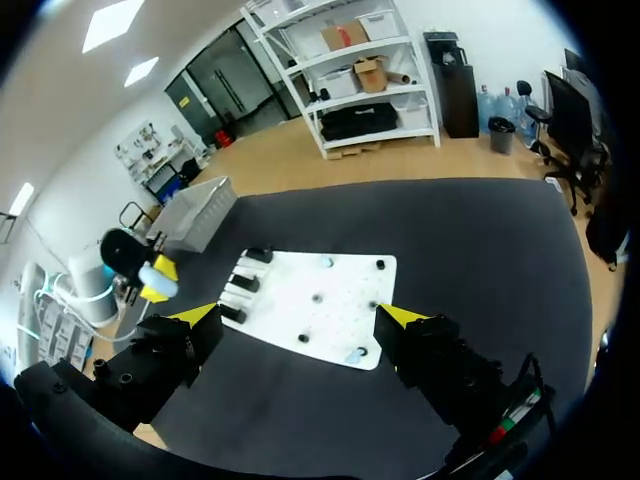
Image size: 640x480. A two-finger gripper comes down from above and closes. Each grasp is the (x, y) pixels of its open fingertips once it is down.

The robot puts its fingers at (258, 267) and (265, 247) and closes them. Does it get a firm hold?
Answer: Yes

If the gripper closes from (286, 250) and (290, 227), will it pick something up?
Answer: No

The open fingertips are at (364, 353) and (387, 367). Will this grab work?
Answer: No

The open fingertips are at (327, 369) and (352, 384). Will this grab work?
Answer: No

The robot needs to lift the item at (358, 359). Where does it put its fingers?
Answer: [[347, 349], [367, 365]]

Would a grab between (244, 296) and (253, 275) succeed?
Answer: Yes

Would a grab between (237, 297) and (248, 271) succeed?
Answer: Yes

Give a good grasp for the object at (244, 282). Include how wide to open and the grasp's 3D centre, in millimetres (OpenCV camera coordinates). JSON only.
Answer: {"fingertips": [[242, 301], [254, 270]], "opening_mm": 62, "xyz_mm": [-101, 92, 356]}

